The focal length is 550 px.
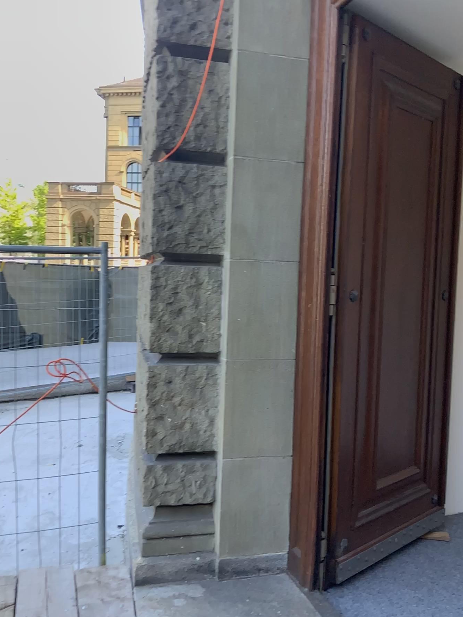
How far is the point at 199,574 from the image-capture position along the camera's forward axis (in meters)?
2.87

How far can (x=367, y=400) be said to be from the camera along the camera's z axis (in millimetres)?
2916

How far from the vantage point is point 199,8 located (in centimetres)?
268

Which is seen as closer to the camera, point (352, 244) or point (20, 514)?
point (352, 244)

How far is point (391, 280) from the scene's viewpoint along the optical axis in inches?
118

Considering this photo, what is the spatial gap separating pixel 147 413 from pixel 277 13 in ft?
6.91

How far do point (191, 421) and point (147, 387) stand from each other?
0.29 m

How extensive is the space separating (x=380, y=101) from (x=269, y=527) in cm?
229

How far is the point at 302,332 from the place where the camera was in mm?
2844

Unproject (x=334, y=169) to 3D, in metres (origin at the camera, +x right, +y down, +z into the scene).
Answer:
(0.50, -0.68, 2.71)

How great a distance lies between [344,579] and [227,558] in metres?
0.62

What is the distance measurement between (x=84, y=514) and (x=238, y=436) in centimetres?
179

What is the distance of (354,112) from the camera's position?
2.70 m

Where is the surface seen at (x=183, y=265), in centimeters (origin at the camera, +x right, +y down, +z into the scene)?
(-24, -22, 278)

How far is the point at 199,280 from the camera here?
2807mm

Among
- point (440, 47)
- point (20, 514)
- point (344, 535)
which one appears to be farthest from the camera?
point (20, 514)

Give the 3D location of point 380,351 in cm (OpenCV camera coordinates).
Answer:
(80, 23, 297)

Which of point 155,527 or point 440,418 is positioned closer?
point 155,527

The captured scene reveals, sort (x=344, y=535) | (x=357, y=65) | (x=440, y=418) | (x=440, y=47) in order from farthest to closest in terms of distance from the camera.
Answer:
(x=440, y=418) → (x=440, y=47) → (x=344, y=535) → (x=357, y=65)

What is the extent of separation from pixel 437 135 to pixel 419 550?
2.43 m

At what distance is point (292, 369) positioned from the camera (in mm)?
2877

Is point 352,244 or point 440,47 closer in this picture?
point 352,244

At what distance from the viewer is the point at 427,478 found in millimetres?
3430
